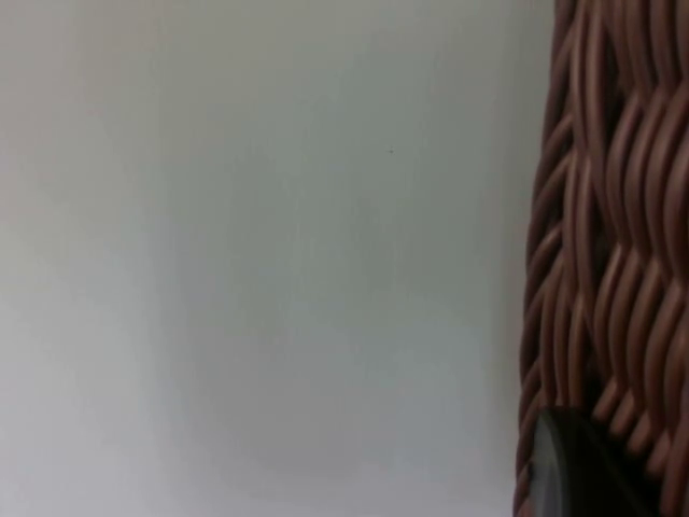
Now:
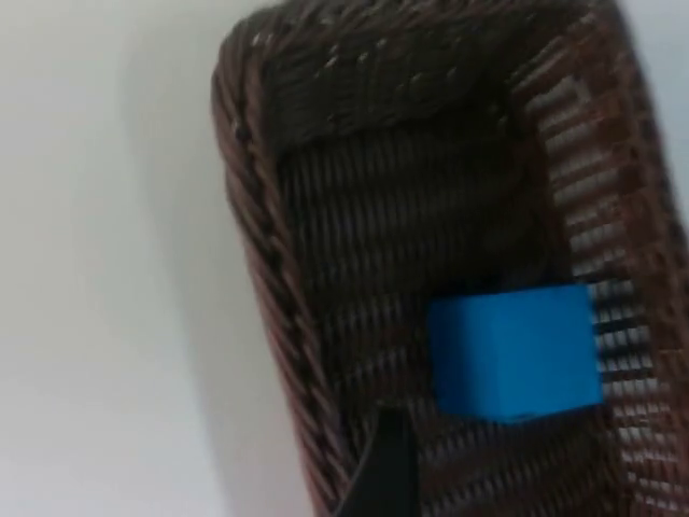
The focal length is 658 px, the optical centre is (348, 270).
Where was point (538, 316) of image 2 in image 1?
out of view
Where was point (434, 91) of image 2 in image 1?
out of view
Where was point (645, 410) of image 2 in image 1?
out of view
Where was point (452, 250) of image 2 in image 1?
out of view
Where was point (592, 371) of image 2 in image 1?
out of view
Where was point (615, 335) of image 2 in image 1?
out of view
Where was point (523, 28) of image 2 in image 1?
out of view
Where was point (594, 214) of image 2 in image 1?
out of view
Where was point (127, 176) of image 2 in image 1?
out of view
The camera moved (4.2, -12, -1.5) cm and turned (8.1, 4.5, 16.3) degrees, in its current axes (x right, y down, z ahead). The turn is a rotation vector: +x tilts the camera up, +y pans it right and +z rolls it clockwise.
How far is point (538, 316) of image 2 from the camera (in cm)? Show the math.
Same point in image 1: out of view, so can't triangulate
Estimated depth ≈ 27.1 cm
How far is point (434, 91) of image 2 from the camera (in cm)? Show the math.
Same point in image 1: out of view, so can't triangulate
Estimated depth ≈ 30.4 cm
